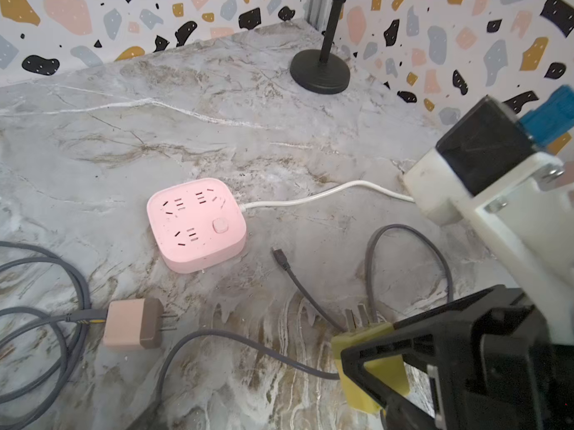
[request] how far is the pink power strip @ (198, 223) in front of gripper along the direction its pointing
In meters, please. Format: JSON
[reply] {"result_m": 0.23}
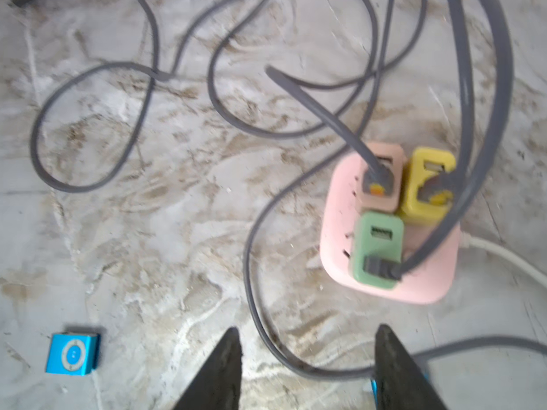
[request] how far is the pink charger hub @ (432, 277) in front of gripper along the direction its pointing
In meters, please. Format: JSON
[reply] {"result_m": 0.09}
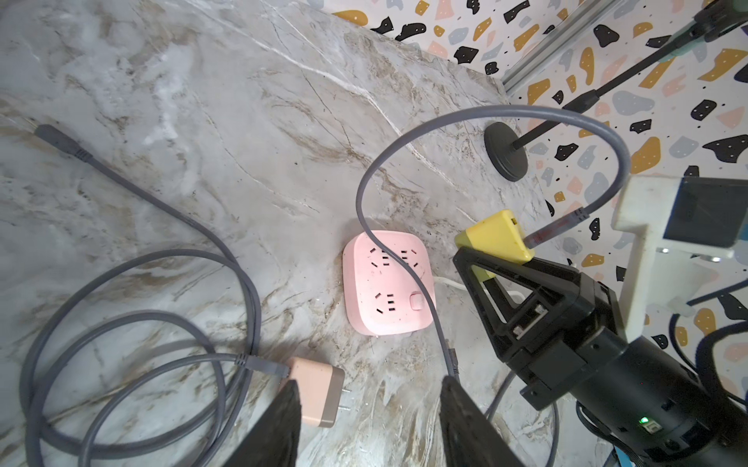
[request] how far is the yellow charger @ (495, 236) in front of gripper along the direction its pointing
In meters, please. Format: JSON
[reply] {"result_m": 0.12}
